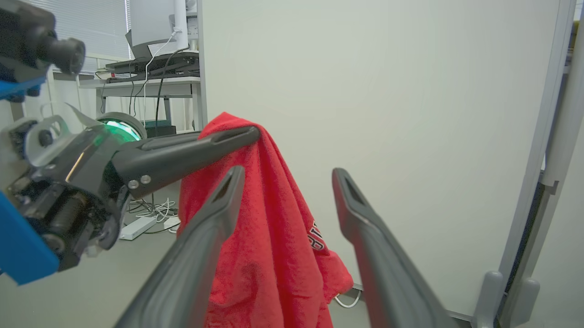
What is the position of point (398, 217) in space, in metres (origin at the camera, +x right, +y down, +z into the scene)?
(0.315, 0.157, 0.646)

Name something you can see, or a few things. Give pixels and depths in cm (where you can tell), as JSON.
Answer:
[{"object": "monitor", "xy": [152, 23], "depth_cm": 112.2}, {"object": "garment", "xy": [269, 237]}]

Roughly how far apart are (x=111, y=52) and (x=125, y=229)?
2.115 meters

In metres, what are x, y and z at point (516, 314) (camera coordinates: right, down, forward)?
(0.612, 0.409, 0.556)

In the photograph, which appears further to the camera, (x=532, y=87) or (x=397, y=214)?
(x=397, y=214)

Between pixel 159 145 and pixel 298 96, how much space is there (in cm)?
62.1

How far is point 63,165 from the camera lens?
9.6 cm

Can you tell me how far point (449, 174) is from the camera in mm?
569

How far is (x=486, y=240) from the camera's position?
563 millimetres

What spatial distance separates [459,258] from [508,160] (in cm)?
29.2

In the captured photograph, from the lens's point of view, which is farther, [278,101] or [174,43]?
[174,43]

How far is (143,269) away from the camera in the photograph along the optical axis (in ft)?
2.988

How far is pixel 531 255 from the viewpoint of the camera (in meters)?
0.527

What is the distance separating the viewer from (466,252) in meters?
0.589

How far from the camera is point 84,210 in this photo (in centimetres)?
9.8

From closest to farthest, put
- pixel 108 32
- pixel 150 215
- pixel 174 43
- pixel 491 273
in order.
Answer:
pixel 491 273 → pixel 174 43 → pixel 150 215 → pixel 108 32

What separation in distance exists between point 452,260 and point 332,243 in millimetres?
343

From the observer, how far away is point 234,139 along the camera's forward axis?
125 mm
